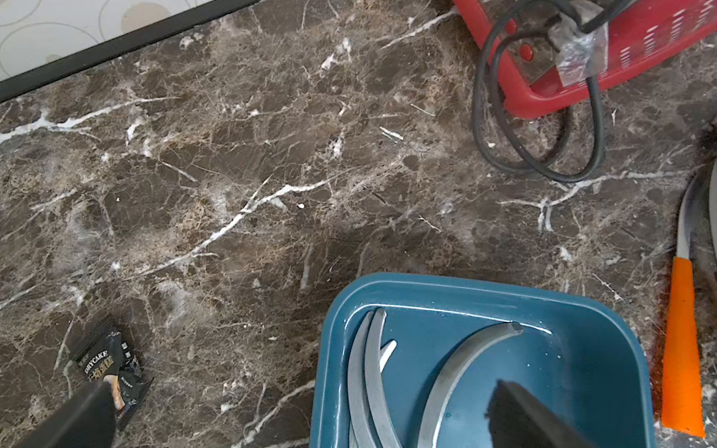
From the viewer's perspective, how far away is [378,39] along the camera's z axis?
1.349 feet

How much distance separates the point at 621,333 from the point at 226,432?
0.331 m

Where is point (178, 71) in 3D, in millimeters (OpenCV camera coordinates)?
(-195, -154, 374)

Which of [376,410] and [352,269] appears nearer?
[376,410]

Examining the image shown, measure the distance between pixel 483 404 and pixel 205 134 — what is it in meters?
0.357

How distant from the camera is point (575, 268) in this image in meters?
0.412

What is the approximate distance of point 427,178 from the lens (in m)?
0.401

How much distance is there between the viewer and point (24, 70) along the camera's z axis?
1.199ft

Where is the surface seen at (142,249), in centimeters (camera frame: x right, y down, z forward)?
(-21.2, 2.3, 34.9)

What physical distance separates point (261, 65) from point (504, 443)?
15.04 inches

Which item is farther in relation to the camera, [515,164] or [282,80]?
[515,164]

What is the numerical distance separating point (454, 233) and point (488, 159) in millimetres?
75

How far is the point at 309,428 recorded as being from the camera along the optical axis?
0.356m

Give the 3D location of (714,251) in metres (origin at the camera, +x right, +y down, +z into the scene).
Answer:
(0.342, 0.021, 0.433)

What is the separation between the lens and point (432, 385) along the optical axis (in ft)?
1.201

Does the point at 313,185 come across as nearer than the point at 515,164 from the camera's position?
Yes

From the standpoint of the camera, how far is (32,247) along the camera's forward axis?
1.094ft

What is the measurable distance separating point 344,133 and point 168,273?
22.0 centimetres

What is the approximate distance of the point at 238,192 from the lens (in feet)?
1.214

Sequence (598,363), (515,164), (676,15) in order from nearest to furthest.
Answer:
(676,15) < (598,363) < (515,164)

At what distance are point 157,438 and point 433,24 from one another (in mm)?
476

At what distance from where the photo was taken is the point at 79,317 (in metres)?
0.334

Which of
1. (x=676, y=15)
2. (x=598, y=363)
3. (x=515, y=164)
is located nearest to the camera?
(x=676, y=15)
